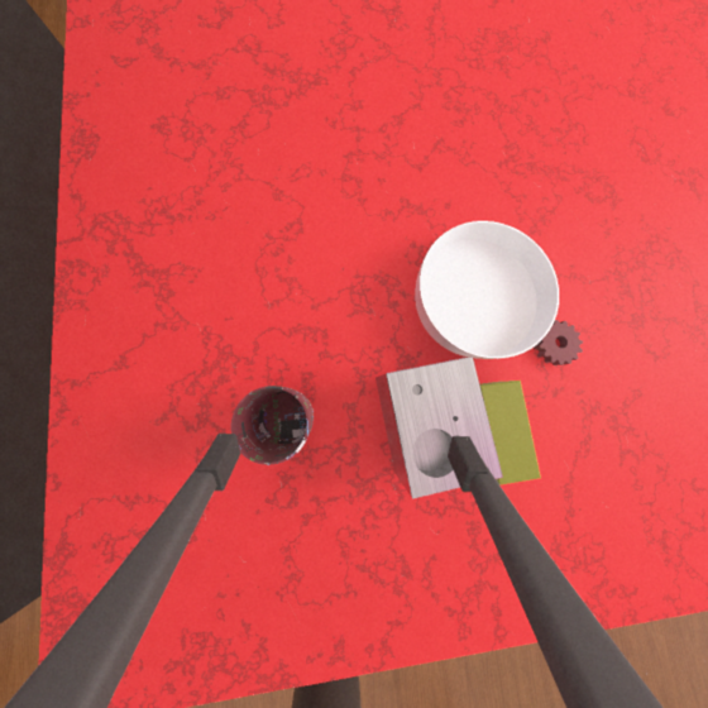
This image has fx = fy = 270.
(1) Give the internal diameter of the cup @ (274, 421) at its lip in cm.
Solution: 4.6
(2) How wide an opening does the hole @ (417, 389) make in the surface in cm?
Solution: 0.8
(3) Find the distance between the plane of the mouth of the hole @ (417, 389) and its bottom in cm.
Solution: 0.6
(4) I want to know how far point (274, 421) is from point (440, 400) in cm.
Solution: 13.7
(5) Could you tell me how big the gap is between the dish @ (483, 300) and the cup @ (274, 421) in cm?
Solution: 12.1
